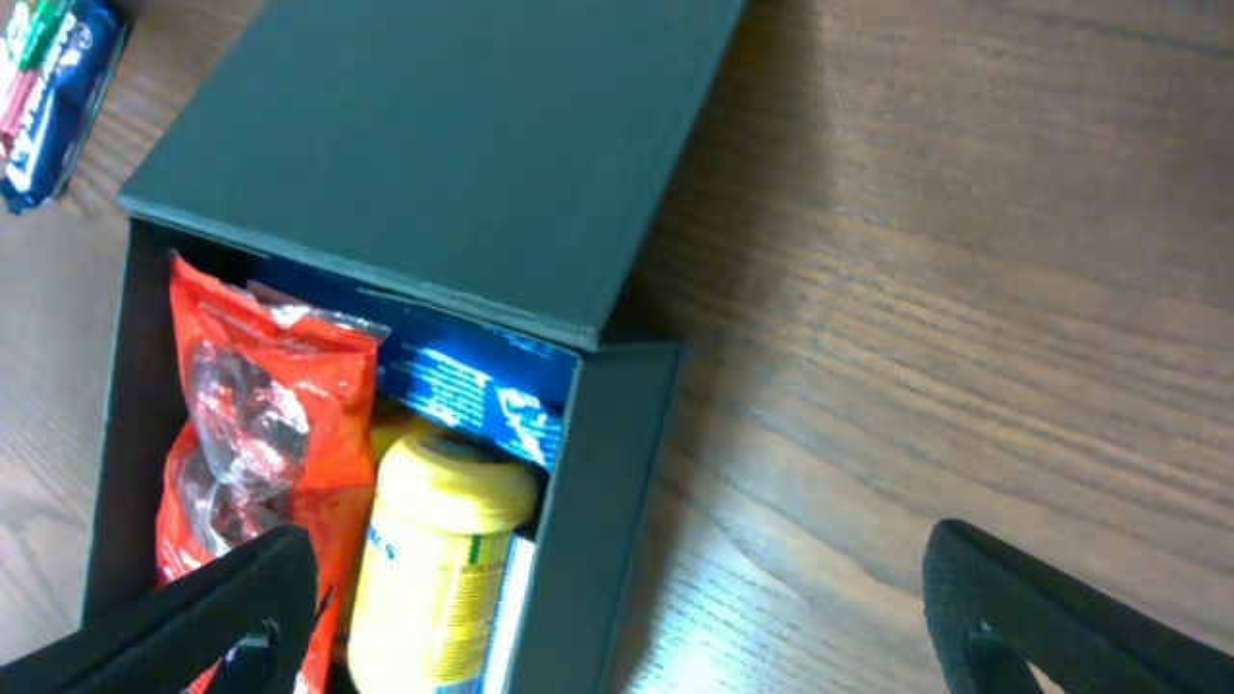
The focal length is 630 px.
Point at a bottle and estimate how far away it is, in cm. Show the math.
Pixel: (456, 494)
Endpoints: (365, 549), (498, 591)
Size in the image = √((498 - 365)² + (591 - 549)²) = 139 px
Real size ≈ 4.8 cm
Depth = focal length · real size / size in the image = 630 · 4.8 / 139 = 21.8 cm
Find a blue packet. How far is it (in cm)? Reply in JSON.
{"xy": [91, 31], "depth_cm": 34.0}
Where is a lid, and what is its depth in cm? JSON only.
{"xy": [427, 145], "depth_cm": 19.5}
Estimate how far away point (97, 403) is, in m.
0.377
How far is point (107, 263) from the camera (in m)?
0.367
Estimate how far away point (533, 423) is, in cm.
21.0
